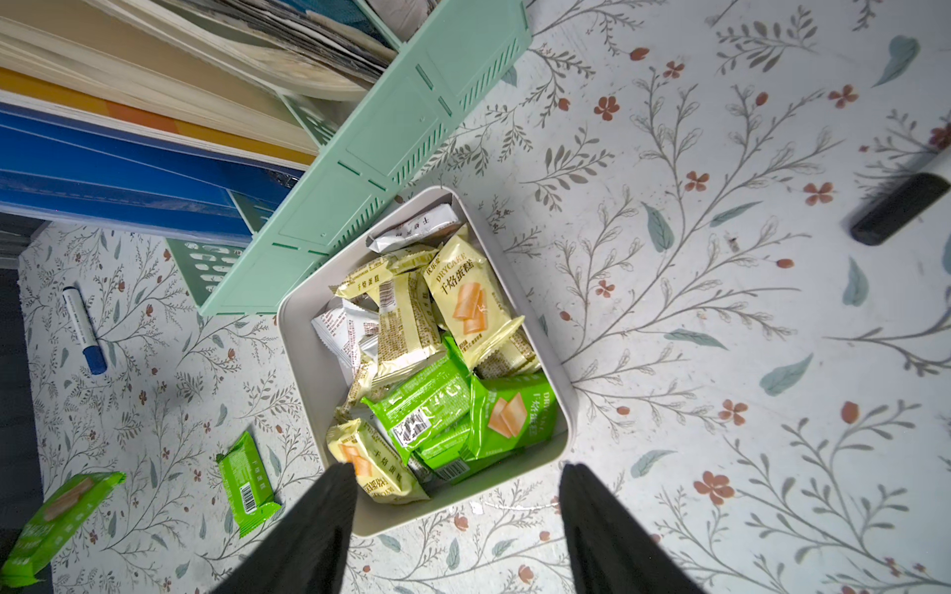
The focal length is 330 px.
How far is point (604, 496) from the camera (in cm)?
7.8
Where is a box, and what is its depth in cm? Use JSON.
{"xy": [315, 366], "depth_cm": 29.4}
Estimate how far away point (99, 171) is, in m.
0.19
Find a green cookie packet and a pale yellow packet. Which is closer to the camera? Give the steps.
Green cookie packet: at (245, 481), depth: about 33.9 cm
Pale yellow packet: at (460, 277), depth: about 23.1 cm
Depths: 23.1 < 33.9
Answer: pale yellow packet
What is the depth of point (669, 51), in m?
0.24
